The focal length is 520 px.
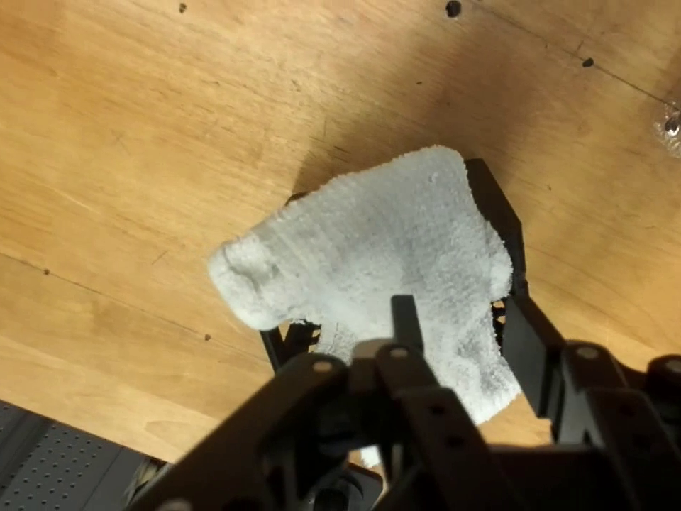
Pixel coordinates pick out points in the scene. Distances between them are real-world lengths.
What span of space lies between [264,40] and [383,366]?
0.903 feet

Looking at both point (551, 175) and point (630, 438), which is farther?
point (551, 175)

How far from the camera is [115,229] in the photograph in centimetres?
40.2

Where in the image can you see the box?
(500, 205)

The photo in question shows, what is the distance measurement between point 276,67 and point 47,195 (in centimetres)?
19.9

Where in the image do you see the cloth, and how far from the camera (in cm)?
(374, 248), 19.8 cm

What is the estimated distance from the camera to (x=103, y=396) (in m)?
0.471

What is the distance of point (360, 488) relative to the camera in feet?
1.507

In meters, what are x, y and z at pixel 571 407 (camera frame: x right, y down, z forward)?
(0.050, 0.033, 0.110)

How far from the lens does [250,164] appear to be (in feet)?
1.211

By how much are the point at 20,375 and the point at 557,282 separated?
1.502 ft

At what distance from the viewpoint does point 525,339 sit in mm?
146

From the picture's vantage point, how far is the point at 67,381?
1.537ft

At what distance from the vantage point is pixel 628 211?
350mm

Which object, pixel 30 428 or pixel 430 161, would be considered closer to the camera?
pixel 430 161

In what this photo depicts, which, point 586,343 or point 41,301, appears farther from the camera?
point 41,301

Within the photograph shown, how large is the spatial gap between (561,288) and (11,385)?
1.554 ft

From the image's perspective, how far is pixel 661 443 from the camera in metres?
0.085

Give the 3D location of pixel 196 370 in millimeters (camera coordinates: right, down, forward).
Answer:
(-122, 97, 448)
